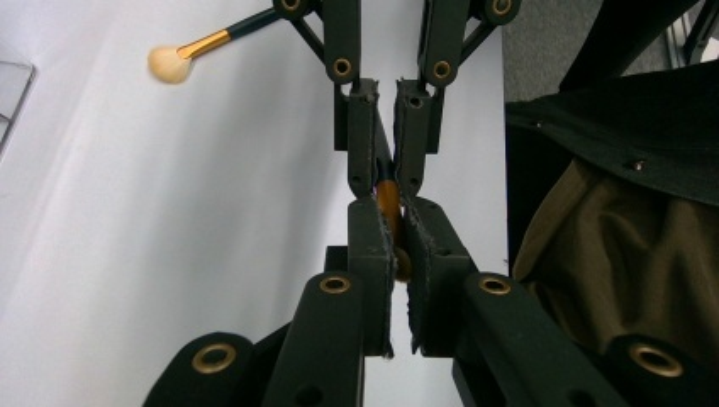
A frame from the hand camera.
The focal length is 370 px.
<question>How far is point (621, 89) from me, looking through this camera?
[1] 0.227 m
[2] 0.374 m</question>
<answer>2</answer>
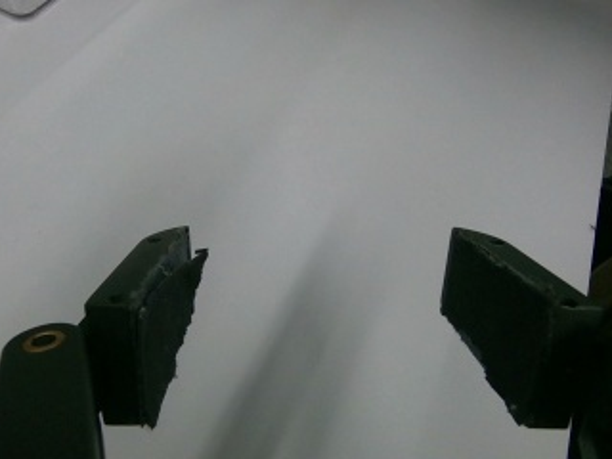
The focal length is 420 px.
<question>How far is point (555, 303) from me, looking through this camera?
[1] 0.034 m
[2] 0.070 m</question>
<answer>2</answer>
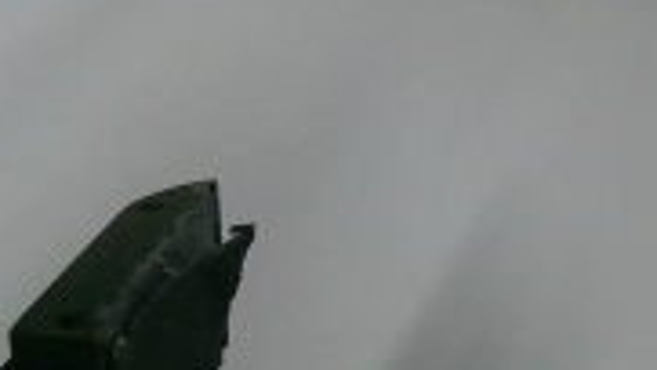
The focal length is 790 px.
<question>How far is point (364, 154) from me, looking through this camera?
[1] 0.048 m
[2] 0.099 m
[3] 0.204 m</question>
<answer>3</answer>
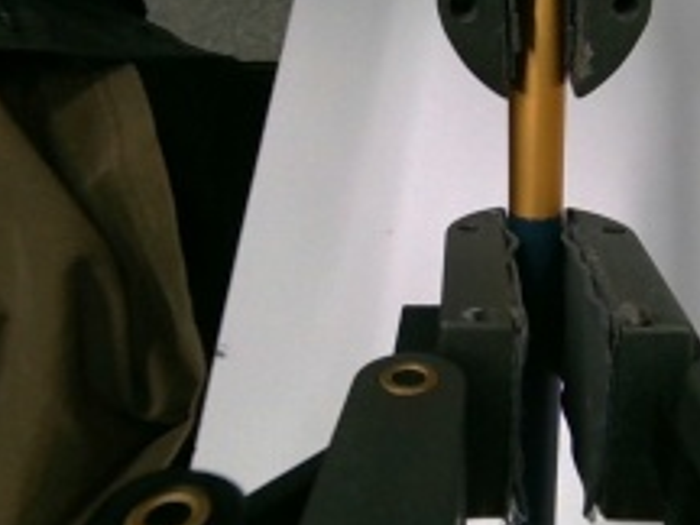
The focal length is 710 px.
<question>How far is point (354, 163) from me, looking through this camera?
[1] 0.396 m
[2] 0.216 m
[3] 1.326 m
[4] 0.725 m</question>
<answer>2</answer>
